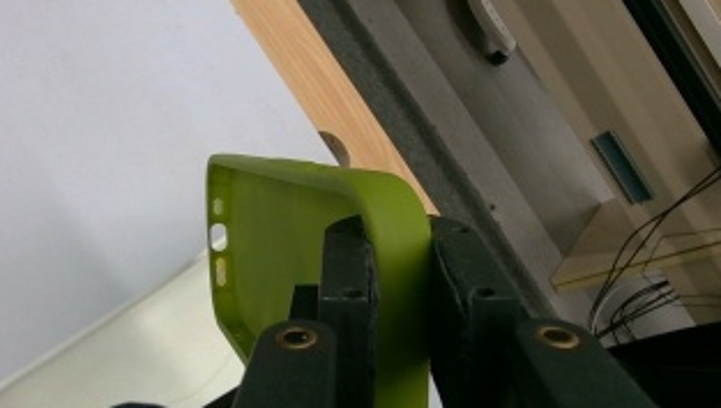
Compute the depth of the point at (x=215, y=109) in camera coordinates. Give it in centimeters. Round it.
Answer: About 40 cm
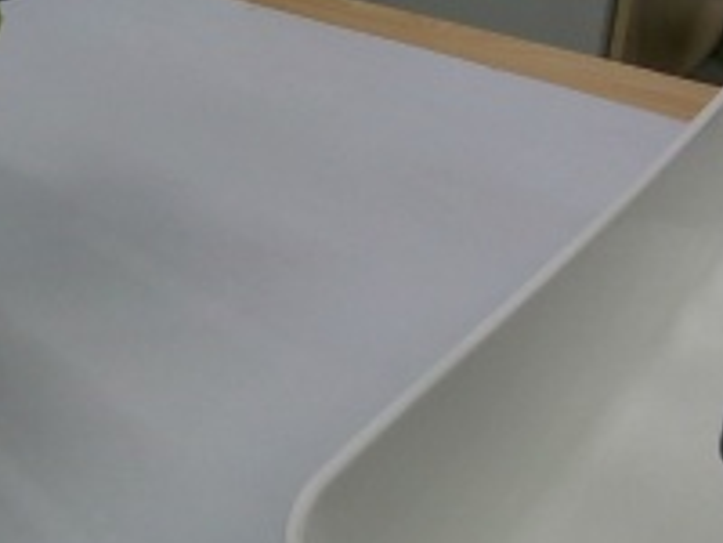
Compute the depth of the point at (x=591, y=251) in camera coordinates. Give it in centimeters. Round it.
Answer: About 19 cm
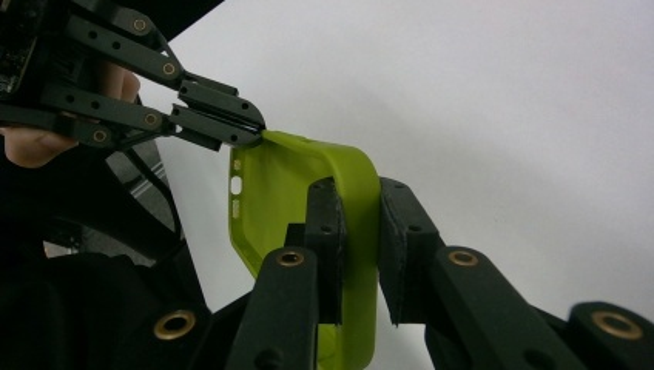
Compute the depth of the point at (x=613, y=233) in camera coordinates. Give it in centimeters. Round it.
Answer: About 18 cm
